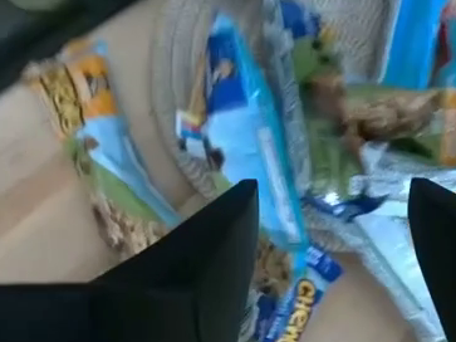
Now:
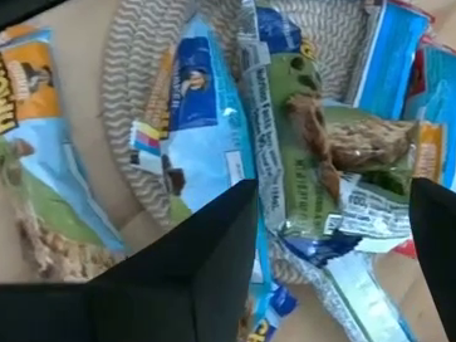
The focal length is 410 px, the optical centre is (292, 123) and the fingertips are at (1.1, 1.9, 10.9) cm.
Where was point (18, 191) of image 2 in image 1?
[89, 179]
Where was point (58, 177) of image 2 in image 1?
[120, 165]
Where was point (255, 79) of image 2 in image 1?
[280, 64]
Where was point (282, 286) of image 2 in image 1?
[325, 254]
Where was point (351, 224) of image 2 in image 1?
[380, 189]
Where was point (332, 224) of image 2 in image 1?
[358, 185]
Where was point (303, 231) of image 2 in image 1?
[330, 194]
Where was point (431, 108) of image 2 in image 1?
out of view
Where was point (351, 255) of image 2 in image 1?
[387, 221]
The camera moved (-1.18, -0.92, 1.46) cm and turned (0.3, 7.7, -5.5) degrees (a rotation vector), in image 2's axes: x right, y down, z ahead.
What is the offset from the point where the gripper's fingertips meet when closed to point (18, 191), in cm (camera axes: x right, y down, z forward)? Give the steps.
Match in image 1: (89, 179)
Lens distortion: small
With the camera's turn undone = (89, 179) rotated by (-0.3, -7.7, 5.5) degrees = (10, 162)
Disparity in y = 162 − 191 = -29 px
Pixels from centre = 162 − 123 = 39 px
Depth = (focal length × move down − pixels from centre × move ahead) / disparity = (410 × (-0.92) − 39 × 1.46) / (-29) = (-377.2 − 56.94) / (-29) = -434.14 / (-29) = 15.0 cm
Right of the camera ≈ -10.2 cm
Down from the camera ≈ 2.5 cm
From the fingertips = (right, down, depth) − fingertips = (-10.2, 2.5, 15.0) − (1.1, 1.9, 10.9) = (-11.3, 0.6, 4.1) cm
Between the fingers? no
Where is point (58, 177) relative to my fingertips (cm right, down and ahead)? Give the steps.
Match in image 1: (120, 165)
Lens distortion: small
With the camera's turn undone = (120, 165) rotated by (-0.3, -7.7, 5.5) degrees = (47, 150)
Disparity in y = 150 − 177 = -27 px
Pixels from centre = 150 − 123 = 27 px
Depth = (focal length × move down − pixels from centre × move ahead) / disparity = (410 × (-0.92) − 27 × 1.46) / (-27) = (-377.2 − 39.42) / (-27) = -416.62 / (-27) = 15.4 cm
Right of the camera = (x − centre x) × depth / focal length = (58 − 292) × 15.4 / 410 = -8.8 cm
Down from the camera = (y − centre y) × depth / focal length = (177 − 123) × 15.4 / 410 = 2.0 cm
From the fingertips = (right, down, depth) − fingertips = (-8.8, 2.0, 15.4) − (1.1, 1.9, 10.9) = (-9.9, 0.1, 4.5) cm
Between the fingers? no
